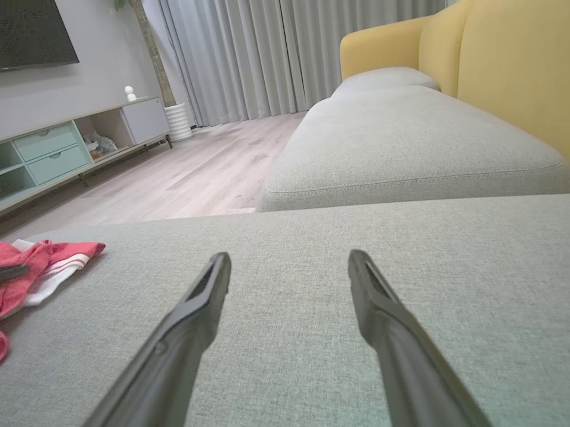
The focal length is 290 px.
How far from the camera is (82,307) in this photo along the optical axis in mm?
254

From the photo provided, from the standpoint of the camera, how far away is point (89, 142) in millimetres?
2361

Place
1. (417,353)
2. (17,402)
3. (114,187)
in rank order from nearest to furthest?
1. (417,353)
2. (17,402)
3. (114,187)

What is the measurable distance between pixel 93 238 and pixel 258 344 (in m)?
0.347

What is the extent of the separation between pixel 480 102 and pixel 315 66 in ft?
8.616

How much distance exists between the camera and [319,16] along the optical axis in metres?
3.092

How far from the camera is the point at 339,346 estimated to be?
0.555 ft

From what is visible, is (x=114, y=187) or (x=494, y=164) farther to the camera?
(x=114, y=187)

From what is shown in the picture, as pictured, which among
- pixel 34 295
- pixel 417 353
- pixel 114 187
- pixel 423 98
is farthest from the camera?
pixel 114 187

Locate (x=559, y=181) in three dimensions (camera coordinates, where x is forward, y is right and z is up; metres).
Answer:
(0.462, 0.442, 0.053)

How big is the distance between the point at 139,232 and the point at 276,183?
0.273 metres

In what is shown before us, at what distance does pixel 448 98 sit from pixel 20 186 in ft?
7.714

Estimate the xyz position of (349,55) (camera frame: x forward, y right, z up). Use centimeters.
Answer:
(251.4, 53.2, 130.4)

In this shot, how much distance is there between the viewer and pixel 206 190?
1664 millimetres

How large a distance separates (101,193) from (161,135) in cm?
100.1

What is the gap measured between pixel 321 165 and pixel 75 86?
270.6 cm

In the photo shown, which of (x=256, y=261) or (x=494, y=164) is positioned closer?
(x=256, y=261)

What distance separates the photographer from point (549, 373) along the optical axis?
0.134 meters

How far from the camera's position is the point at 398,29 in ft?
7.518

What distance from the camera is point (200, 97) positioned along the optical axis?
12.273 feet

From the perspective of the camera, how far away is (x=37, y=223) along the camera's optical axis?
170.0cm

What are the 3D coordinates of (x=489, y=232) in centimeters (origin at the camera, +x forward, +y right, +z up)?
(25.3, 17.9, -1.6)

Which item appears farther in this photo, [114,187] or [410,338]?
[114,187]
